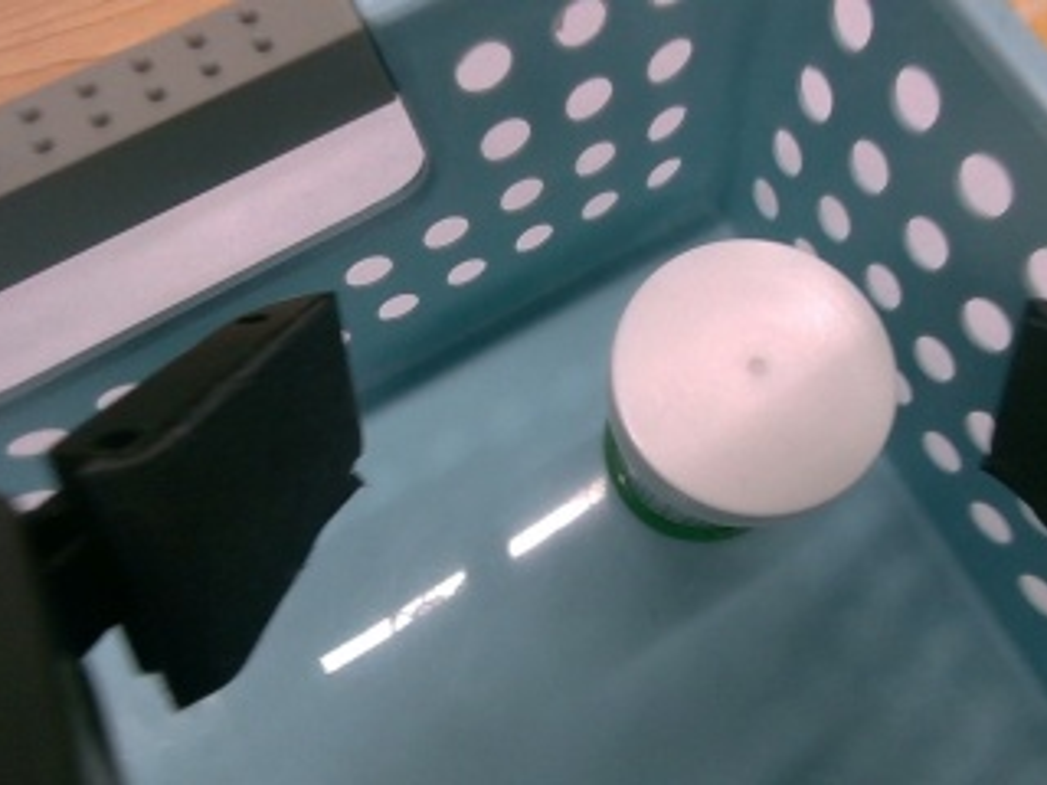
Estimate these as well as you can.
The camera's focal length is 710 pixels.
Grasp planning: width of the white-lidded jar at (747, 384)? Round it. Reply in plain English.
The physical width of the white-lidded jar at (747, 384) comes out to 4 centimetres.
